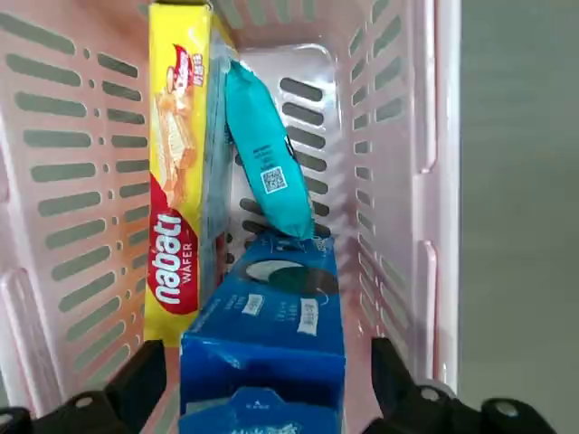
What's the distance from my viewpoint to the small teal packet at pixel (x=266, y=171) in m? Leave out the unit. 0.237
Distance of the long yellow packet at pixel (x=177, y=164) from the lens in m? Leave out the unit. 0.189
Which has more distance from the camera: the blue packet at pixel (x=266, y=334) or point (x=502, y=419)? blue packet at pixel (x=266, y=334)
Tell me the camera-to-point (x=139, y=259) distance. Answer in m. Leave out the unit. 0.249
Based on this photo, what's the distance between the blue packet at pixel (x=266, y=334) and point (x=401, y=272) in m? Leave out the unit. 0.077
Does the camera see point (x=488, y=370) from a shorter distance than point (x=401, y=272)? Nope
